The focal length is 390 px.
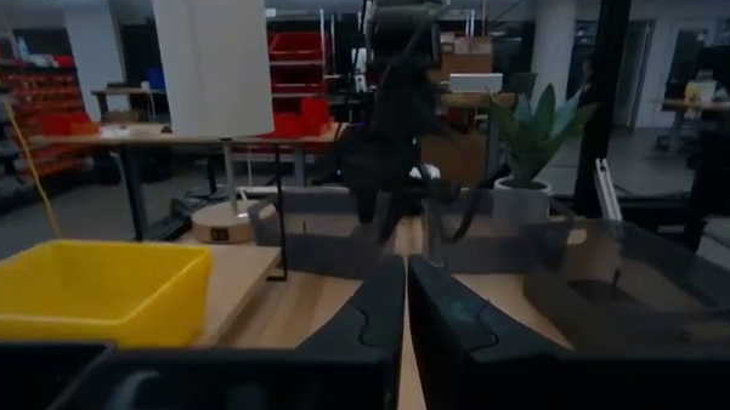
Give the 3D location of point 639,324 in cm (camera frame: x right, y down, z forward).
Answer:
(22.2, 9.7, 30.8)

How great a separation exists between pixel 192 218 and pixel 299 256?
243 millimetres

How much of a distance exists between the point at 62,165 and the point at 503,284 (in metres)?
4.284

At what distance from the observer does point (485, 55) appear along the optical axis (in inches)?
97.91

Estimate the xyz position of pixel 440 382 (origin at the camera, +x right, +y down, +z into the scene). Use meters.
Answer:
(0.015, 0.035, 0.077)

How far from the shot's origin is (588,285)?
48.9cm

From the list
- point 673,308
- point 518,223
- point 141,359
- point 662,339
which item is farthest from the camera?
point 518,223

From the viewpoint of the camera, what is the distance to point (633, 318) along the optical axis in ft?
1.018

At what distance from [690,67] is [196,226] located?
17.363 ft

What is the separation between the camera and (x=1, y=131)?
321.5 centimetres

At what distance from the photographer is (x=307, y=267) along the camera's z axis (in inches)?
21.56

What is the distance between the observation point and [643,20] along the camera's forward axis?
4087 mm

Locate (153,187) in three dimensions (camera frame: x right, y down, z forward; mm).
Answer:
(-1901, -158, 3576)

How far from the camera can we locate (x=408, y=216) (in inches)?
29.52

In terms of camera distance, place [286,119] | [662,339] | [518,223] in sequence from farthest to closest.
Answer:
[286,119], [518,223], [662,339]

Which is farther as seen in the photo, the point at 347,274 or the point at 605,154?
the point at 605,154

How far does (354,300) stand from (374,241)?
1.449 feet

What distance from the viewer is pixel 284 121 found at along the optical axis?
7.599 feet

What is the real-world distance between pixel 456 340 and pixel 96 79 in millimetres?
5195

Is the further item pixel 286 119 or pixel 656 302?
pixel 286 119

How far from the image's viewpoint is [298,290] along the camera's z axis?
1.643ft

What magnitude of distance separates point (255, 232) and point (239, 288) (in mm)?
142

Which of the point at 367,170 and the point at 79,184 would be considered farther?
the point at 79,184
